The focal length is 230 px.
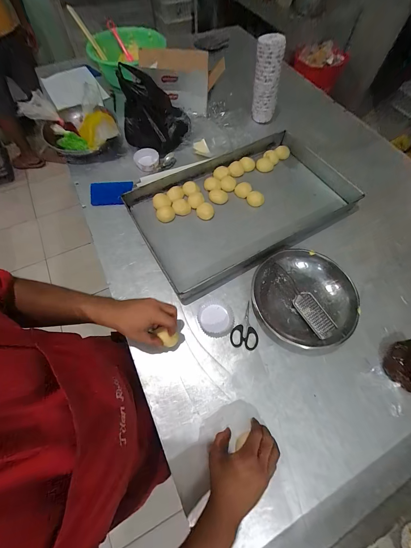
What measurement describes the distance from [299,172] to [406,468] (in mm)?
772

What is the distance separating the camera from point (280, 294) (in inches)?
23.23

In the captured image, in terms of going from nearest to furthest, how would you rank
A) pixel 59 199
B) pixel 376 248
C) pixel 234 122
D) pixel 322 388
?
pixel 322 388
pixel 376 248
pixel 234 122
pixel 59 199

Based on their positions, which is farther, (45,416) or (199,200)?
(199,200)

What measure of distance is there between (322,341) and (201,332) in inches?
10.92

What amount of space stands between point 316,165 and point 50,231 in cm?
168.4

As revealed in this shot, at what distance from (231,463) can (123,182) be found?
29.36 inches

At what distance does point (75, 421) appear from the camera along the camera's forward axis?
0.825ft

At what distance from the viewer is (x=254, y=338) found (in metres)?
0.536

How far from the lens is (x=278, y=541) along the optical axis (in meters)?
0.407

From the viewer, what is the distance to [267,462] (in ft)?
1.226

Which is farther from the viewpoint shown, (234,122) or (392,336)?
(234,122)

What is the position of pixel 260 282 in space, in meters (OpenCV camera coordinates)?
(0.138, 0.022, 0.582)

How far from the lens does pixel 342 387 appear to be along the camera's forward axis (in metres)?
0.493

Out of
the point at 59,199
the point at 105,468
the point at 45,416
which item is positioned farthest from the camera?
the point at 59,199

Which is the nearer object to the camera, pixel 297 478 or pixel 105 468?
pixel 105 468

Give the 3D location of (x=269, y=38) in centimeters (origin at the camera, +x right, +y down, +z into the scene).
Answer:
(18.7, -68.4, 67.3)

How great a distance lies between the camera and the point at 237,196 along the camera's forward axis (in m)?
0.715

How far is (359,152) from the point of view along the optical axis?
743 millimetres

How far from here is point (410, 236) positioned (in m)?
0.647

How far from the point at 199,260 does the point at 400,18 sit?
7.182 feet

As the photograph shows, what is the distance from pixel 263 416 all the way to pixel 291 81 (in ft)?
3.184

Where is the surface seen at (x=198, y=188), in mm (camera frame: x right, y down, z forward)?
(-20, -256, 692)
